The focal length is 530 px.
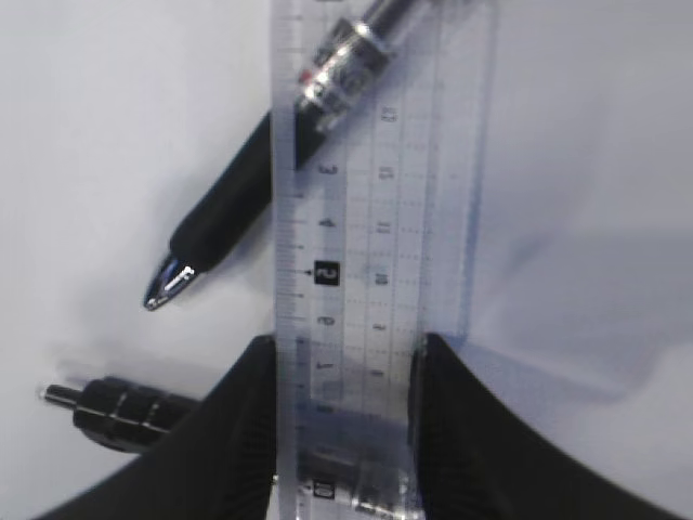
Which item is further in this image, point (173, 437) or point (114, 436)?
point (114, 436)

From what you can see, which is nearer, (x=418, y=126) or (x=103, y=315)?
(x=418, y=126)

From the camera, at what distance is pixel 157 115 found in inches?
4.14

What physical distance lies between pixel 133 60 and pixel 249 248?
43 mm

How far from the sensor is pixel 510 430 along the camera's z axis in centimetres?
7.9

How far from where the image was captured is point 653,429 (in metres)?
0.115

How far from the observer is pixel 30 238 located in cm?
11.7

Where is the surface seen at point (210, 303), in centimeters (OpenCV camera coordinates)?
(-3.0, 1.4, 11.8)

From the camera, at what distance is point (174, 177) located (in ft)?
0.358

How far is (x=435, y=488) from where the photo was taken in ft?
0.308

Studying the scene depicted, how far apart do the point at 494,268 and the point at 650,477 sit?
0.061 meters

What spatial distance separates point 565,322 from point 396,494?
0.172 feet

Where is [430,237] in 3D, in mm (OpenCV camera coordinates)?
(16, 0, 102)

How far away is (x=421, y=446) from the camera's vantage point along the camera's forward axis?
0.344ft

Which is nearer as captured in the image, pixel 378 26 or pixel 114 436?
pixel 378 26

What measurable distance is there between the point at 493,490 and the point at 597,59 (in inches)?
2.89

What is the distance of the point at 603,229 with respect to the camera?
10.3 cm

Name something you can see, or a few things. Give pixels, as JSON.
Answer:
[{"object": "clear transparent plastic ruler", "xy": [374, 272]}]
